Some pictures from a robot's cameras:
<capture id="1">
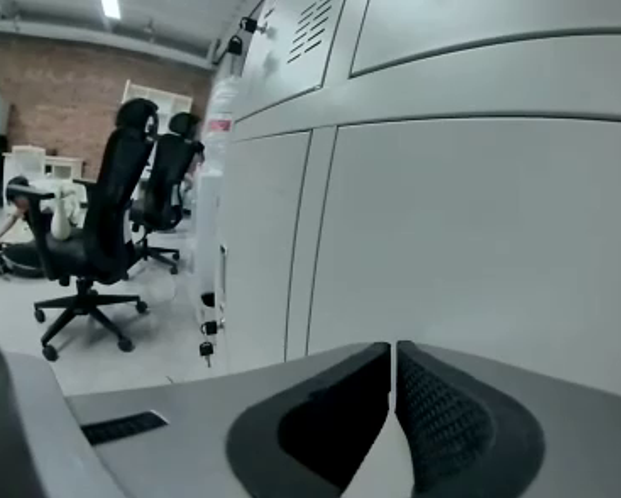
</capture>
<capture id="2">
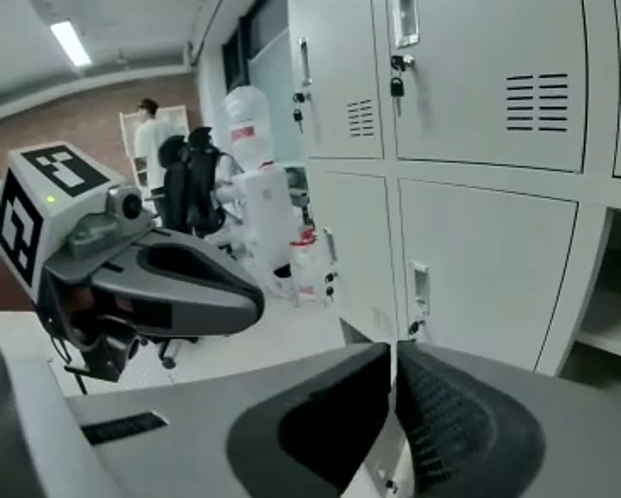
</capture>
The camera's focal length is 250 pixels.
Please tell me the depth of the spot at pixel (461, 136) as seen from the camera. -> 268 mm.
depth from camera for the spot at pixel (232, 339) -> 1659 mm.
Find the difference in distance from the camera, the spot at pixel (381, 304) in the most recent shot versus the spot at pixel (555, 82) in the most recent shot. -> 447 mm.
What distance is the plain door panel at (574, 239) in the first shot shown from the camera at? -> 51 mm.
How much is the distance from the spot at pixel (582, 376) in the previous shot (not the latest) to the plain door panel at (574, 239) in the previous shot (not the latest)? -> 46 mm.
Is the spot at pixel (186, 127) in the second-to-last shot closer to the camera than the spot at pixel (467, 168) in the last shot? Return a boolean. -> False
